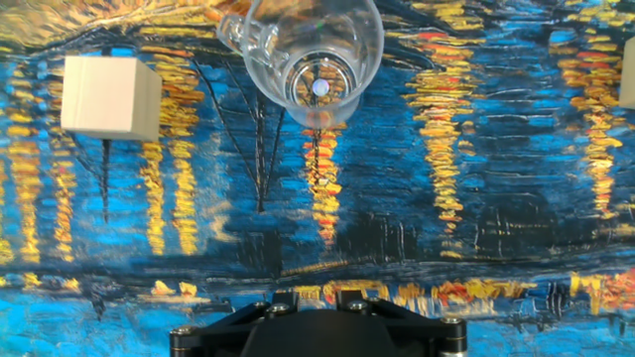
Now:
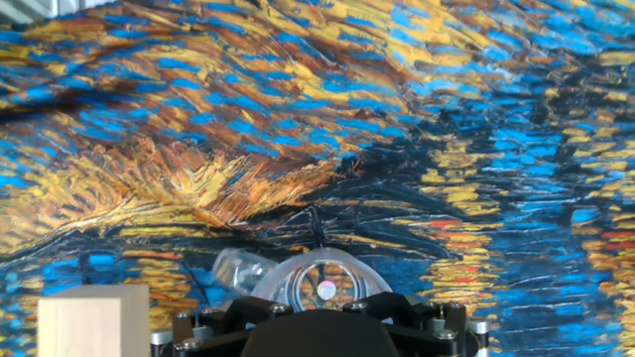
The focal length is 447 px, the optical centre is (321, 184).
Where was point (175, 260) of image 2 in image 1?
[186, 57]
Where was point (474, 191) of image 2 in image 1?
[461, 7]
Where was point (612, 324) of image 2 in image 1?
[580, 137]
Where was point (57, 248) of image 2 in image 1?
[84, 42]
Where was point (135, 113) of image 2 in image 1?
out of view
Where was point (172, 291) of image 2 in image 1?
[182, 84]
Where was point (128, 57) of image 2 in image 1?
out of view
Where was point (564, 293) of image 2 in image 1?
[537, 106]
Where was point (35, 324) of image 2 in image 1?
[60, 107]
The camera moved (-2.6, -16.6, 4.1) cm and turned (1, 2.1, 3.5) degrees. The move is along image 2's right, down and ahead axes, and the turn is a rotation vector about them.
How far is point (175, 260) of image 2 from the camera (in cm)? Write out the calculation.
In image 1: (186, 57)
Lens distortion: small
Without the rotation = (186, 57) rotated by (-1, -2.1, -3.5) degrees = (161, 73)
Shift in y = 73 − 260 = -187 px
Pixels from centre = 73 − 184 = -111 px
Depth = (focal length × move down − pixels from centre × move ahead) / shift = (447 × (-16.6) − (-111) × 4.1) / (-187) = (-7420.2 − (-455.1)) / (-187) = -6965.1 / (-187) = 37.2 cm
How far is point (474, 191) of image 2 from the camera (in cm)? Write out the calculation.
In image 1: (461, 7)
Lens distortion: small
Without the rotation = (461, 7) rotated by (-1, -2.1, -3.5) degrees = (432, 10)
Shift in y = 10 − 191 = -181 px
Pixels from centre = 10 − 184 = -174 px
Depth = (focal length × move down − pixels from centre × move ahead) / shift = (447 × (-16.6) − (-174) × 4.1) / (-181) = (-7420.2 − (-713.4)) / (-181) = -6706.8 / (-181) = 37.1 cm
